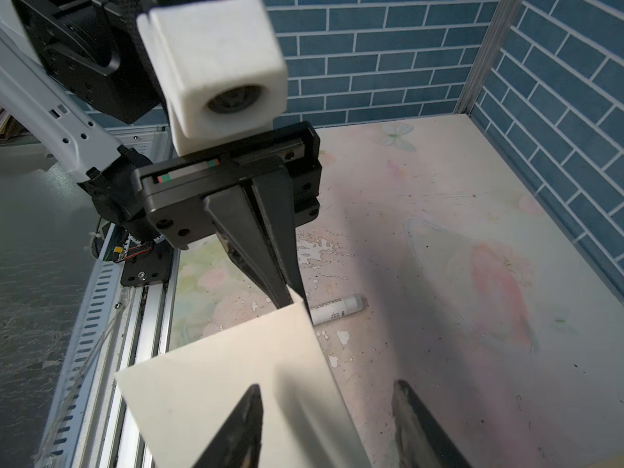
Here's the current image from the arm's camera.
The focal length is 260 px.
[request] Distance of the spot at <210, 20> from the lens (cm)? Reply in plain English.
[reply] Maybe 7.1 centimeters.
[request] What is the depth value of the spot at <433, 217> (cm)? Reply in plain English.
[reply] It's roughly 50.8 centimeters from the lens.
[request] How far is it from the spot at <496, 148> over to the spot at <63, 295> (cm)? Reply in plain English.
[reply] Roughly 92.0 centimeters.
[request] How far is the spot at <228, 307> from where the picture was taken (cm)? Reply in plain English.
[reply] Depth: 41.0 centimeters.
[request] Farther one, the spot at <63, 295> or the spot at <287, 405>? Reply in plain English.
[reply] It's the spot at <63, 295>.
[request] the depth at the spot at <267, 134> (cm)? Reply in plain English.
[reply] It's roughly 15.2 centimeters from the lens.
